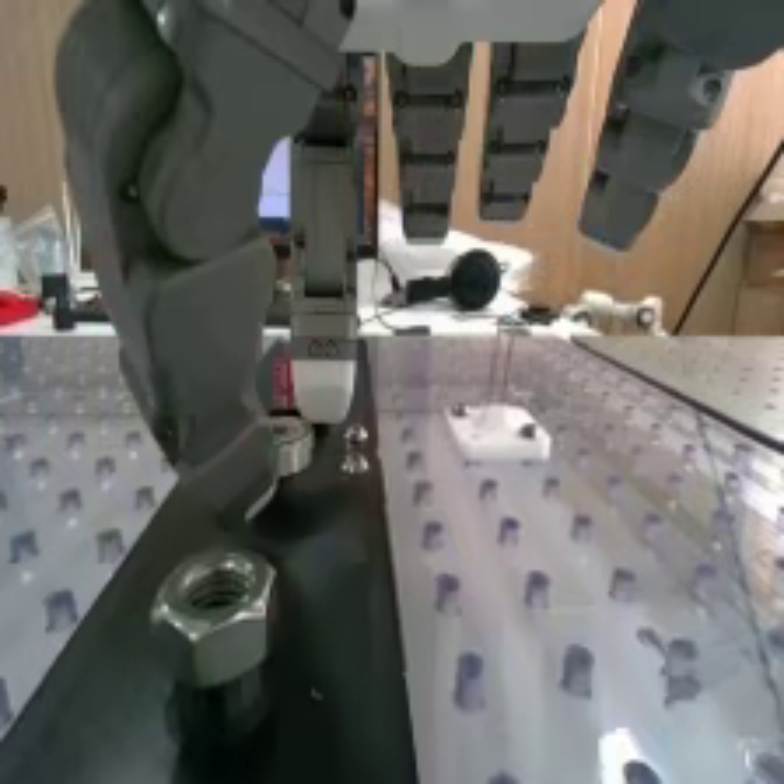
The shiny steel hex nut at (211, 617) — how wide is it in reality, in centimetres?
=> 1.8 cm.
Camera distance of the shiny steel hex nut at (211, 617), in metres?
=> 0.074 m.
